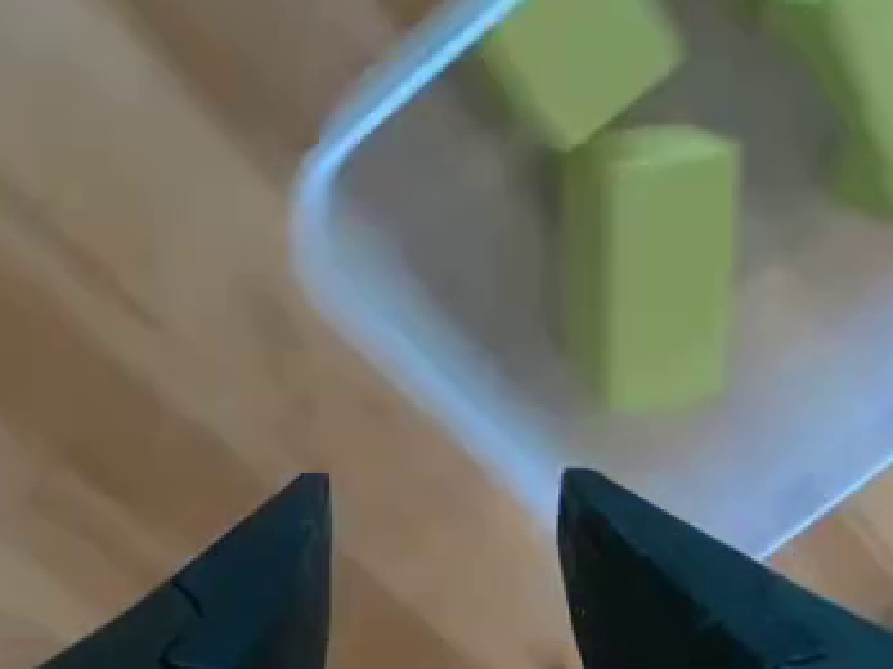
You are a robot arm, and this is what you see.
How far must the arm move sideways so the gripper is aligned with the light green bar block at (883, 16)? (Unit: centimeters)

9.3 cm right

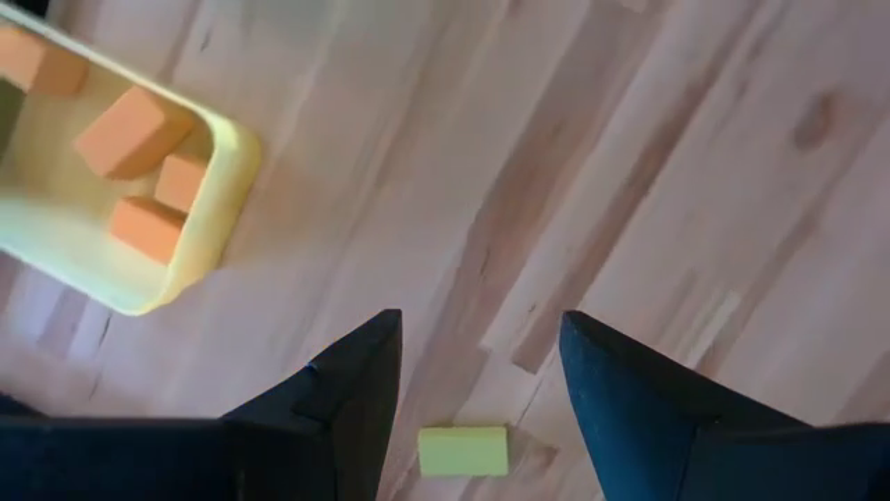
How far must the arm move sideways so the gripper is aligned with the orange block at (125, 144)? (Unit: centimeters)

20.8 cm left

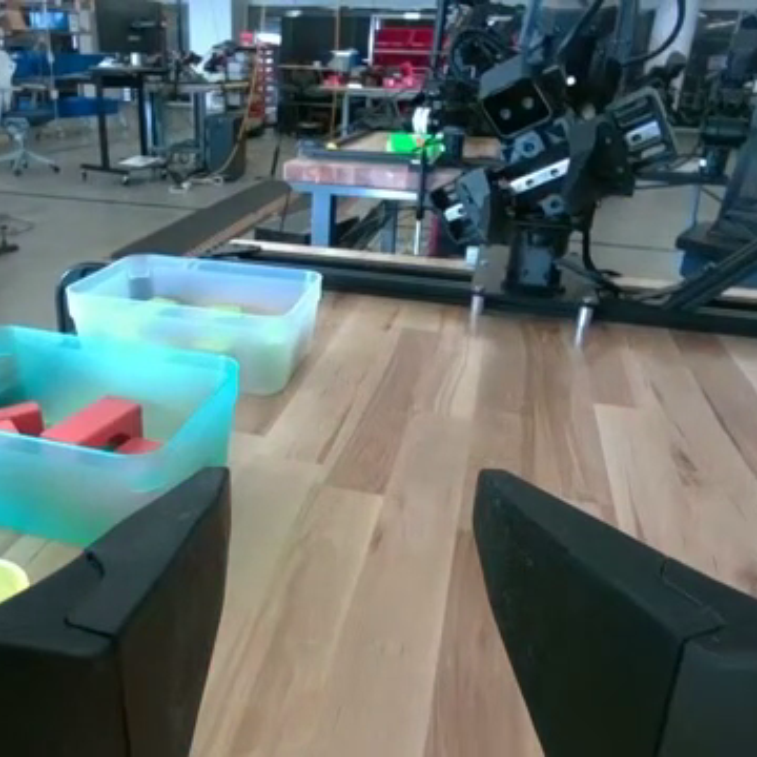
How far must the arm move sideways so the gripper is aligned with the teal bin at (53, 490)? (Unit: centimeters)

13.4 cm left

